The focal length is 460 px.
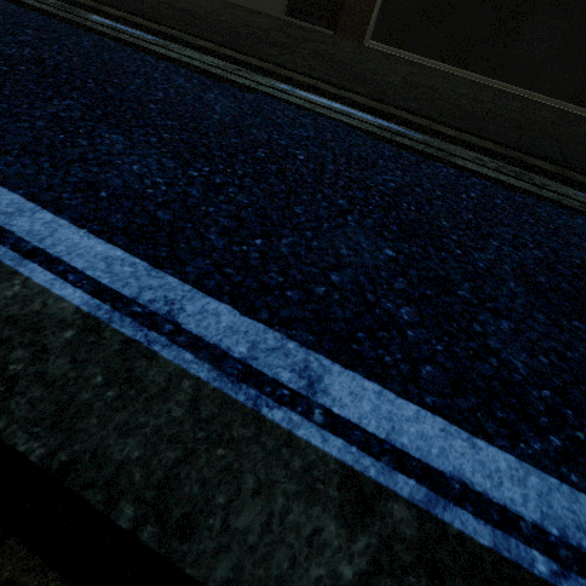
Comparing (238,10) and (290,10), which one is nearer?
(238,10)

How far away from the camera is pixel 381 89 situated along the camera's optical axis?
5200 millimetres

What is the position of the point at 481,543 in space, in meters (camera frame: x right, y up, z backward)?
(0.42, -0.56, -1.08)

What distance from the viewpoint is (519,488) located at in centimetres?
123

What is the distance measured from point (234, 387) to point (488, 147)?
3.92m

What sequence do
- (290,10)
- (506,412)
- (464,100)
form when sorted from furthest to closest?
1. (290,10)
2. (464,100)
3. (506,412)

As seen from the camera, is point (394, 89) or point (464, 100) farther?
point (464, 100)

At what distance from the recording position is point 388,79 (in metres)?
5.94

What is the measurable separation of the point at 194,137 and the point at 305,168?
0.68 m

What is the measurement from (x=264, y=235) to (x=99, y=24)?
13.4 ft

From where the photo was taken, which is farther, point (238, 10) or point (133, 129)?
point (238, 10)

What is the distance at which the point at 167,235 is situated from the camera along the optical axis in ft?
5.68

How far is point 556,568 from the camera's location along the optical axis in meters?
1.08

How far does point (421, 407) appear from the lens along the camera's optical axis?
4.50ft

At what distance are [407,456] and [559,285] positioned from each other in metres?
1.53

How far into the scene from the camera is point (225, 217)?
6.45ft

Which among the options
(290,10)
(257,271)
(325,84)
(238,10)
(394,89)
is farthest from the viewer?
(290,10)

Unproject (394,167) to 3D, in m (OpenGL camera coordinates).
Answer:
(0.69, 0.87, -3.13)

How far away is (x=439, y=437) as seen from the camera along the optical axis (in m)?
1.30

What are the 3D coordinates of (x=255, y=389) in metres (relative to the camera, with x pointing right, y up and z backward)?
(-0.10, -0.26, -1.25)

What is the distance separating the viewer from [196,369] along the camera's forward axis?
125 centimetres

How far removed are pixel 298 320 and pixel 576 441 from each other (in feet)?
2.98

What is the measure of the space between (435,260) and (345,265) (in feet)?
1.69
